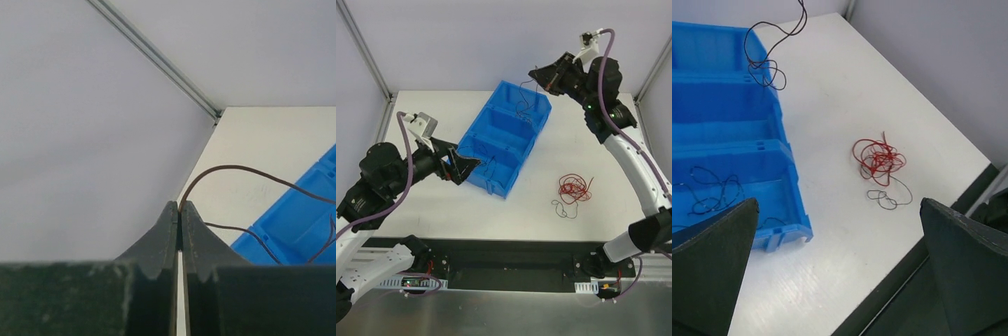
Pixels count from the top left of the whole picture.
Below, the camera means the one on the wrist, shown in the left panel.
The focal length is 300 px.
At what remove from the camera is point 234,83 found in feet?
2.489

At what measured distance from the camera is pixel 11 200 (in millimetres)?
699

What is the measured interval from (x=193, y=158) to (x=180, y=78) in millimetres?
254

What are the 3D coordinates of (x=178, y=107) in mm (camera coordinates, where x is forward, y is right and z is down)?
(904, 31, -182)

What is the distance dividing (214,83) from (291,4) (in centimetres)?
35.9

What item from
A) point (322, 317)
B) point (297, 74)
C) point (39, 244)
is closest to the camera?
point (322, 317)

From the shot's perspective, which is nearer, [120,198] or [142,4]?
[142,4]

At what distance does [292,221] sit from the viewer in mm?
509

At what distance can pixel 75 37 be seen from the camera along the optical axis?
71.6 cm

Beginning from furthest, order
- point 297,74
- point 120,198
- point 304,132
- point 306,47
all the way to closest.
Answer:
point 120,198, point 304,132, point 297,74, point 306,47

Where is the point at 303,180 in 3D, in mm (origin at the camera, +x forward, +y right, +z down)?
(472, 220, 20)

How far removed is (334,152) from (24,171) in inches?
25.41

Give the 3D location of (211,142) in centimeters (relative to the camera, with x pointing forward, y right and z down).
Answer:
(88.0, 13.0, -7.5)

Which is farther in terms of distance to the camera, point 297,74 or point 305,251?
point 297,74

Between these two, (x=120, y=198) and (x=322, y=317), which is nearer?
(x=322, y=317)

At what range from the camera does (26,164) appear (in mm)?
704

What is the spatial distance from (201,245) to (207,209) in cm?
68.4

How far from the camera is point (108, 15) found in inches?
28.86

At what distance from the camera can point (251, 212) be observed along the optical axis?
654 mm

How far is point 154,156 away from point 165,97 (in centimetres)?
17.7

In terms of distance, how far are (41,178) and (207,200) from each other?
411 millimetres

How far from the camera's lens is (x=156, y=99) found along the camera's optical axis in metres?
0.860

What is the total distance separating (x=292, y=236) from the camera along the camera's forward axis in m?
0.530
